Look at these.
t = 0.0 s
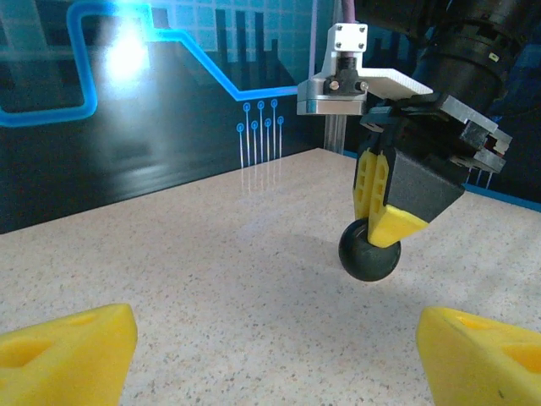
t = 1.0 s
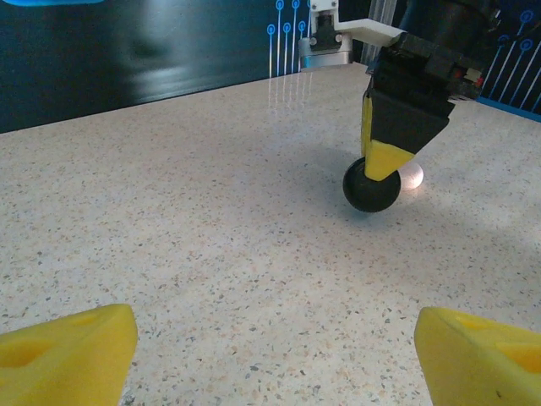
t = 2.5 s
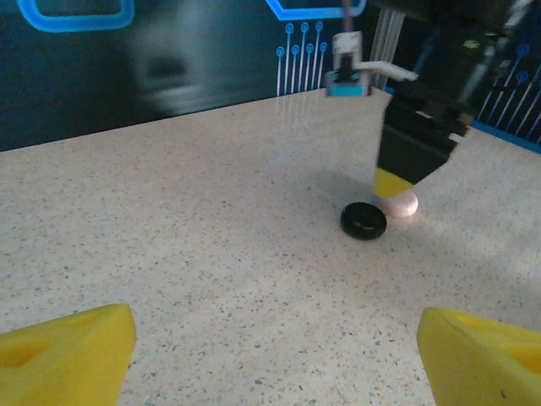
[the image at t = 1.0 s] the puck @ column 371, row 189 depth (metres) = 0.280
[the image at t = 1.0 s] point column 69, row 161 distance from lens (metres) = 0.380
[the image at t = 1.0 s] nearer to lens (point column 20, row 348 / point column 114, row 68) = point column 20, row 348
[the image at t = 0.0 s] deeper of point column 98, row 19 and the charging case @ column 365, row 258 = point column 98, row 19
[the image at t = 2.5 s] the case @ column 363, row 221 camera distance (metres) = 0.342
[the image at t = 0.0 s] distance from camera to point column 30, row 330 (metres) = 0.072
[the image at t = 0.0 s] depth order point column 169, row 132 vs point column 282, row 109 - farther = point column 282, row 109
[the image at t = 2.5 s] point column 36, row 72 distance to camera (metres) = 0.429
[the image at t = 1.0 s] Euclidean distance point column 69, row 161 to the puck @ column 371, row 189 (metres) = 0.337
